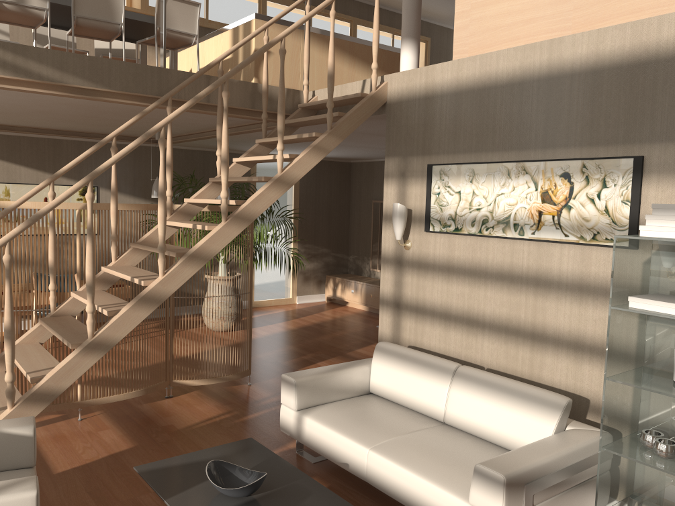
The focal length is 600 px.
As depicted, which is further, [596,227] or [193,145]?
[193,145]

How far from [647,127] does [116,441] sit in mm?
3850

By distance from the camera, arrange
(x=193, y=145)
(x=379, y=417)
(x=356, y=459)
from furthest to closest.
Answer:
(x=193, y=145)
(x=379, y=417)
(x=356, y=459)

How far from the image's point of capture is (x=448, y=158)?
13.6 ft

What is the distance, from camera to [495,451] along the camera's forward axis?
3.19 meters

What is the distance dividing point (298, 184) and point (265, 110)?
15.0 feet

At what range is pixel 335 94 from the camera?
5.15 metres

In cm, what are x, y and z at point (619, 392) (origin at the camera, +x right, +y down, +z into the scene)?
(130, 64, 274)

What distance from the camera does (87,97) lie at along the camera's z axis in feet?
14.1

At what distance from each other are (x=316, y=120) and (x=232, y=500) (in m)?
2.97

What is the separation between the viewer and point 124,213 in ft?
15.0

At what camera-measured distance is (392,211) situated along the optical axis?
4.42 m

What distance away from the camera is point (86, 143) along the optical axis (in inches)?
299

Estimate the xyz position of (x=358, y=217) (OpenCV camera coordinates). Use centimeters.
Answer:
(36, -60, 1016)

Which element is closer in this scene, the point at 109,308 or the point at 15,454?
the point at 15,454

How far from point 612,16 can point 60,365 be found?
146 inches

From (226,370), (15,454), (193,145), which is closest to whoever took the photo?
(15,454)

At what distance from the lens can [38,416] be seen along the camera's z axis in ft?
15.0

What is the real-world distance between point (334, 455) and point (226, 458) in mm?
625

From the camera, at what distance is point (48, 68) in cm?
413

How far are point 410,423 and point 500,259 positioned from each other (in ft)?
3.91

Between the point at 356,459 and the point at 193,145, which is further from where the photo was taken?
the point at 193,145

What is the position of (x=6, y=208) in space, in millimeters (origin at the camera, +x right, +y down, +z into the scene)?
(-2192, -296, 3945)
